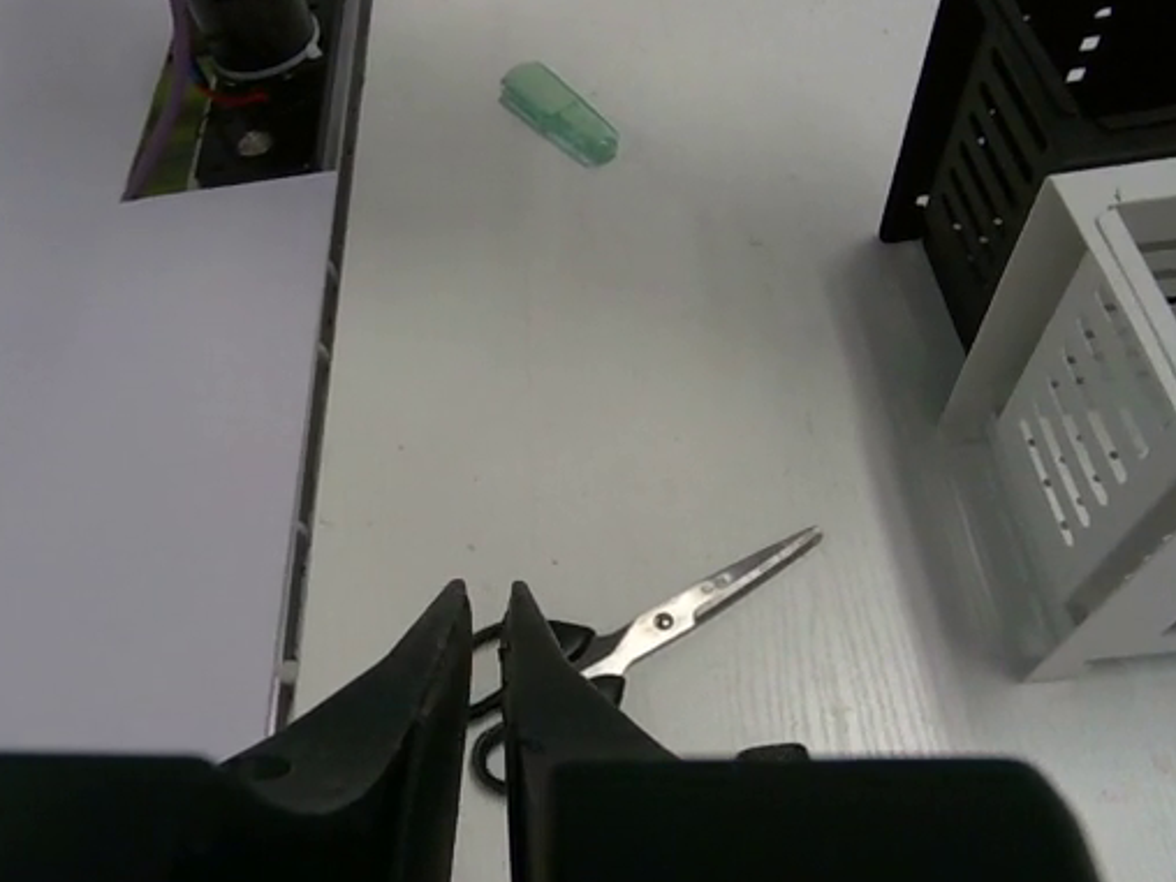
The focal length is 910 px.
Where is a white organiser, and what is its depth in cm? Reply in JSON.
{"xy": [1112, 380], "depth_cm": 24.5}
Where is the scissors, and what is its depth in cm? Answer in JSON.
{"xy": [603, 658], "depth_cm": 33.5}
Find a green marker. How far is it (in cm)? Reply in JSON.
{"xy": [540, 98], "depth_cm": 48.6}
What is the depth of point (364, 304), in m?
0.445
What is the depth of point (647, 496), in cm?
36.9
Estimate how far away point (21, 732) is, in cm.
35.3
